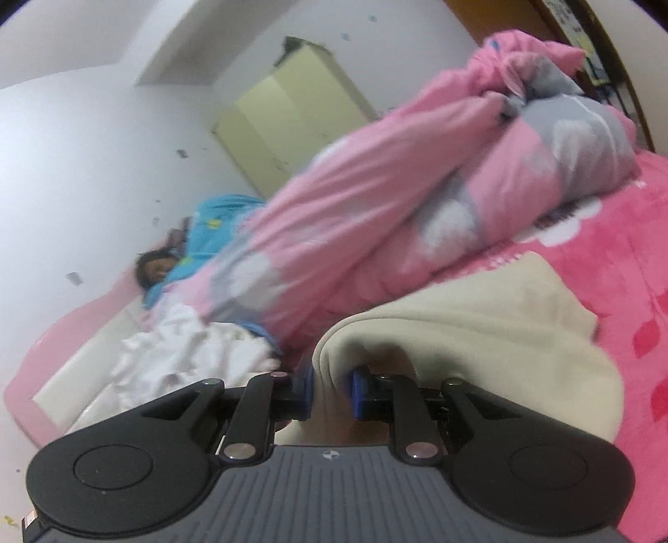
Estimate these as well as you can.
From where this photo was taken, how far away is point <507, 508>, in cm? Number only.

3.6

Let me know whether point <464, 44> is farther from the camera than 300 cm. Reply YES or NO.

NO

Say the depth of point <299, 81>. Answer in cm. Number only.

182.3

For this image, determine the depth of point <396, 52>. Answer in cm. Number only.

182.8

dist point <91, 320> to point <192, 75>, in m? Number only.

2.458

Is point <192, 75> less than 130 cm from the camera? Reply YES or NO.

NO

